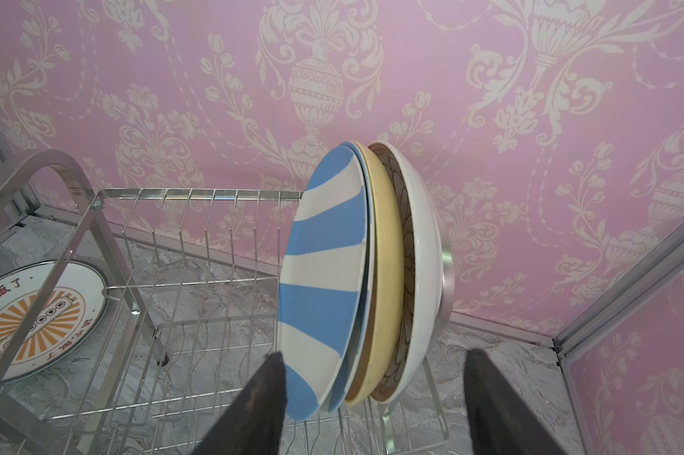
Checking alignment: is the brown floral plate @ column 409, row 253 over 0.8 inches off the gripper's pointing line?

yes

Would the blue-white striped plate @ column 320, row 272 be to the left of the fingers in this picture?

yes

